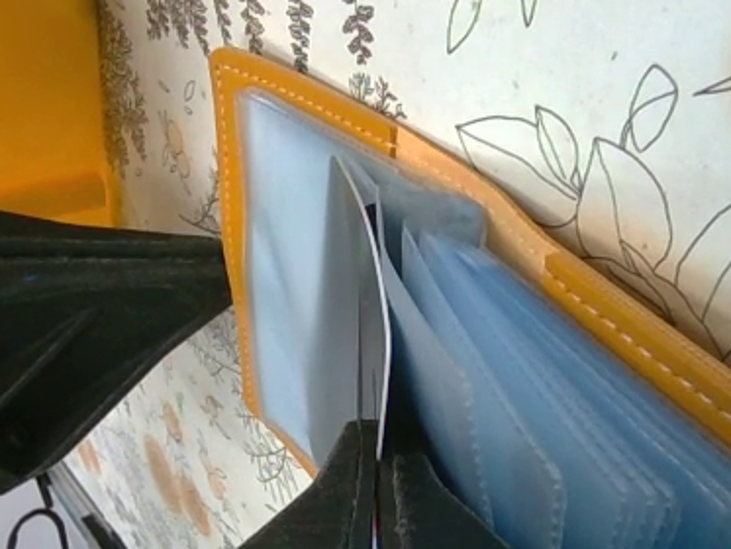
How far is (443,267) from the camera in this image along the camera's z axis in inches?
4.48

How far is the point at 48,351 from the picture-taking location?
0.627ft

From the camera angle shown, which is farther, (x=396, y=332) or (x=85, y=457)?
(x=85, y=457)

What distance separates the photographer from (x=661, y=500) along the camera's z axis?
0.085 meters

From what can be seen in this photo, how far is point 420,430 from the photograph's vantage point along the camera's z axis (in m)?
0.123

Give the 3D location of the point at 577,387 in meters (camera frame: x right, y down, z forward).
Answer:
(0.027, 0.014, 0.096)

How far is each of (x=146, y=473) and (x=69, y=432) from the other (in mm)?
196

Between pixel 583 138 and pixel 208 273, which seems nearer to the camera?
pixel 583 138

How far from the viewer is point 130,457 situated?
40.9 centimetres

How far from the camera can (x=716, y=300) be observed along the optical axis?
91 mm

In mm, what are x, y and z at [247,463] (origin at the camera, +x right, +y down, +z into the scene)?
(-39, 63, 252)

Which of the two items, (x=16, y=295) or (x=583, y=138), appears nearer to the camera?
(x=583, y=138)

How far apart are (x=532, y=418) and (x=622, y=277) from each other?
0.023 meters

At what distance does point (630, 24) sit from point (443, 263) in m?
0.041

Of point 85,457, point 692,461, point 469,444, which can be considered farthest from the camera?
point 85,457

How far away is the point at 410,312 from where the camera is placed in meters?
0.118

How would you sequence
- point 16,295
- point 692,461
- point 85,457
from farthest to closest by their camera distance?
point 85,457, point 16,295, point 692,461

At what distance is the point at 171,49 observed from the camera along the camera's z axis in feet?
0.684

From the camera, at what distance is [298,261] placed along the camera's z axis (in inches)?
6.53

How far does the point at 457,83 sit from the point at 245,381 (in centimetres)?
11.9

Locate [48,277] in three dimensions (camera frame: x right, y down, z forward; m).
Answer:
(-0.074, 0.001, 0.183)

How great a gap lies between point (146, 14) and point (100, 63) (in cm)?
4.9
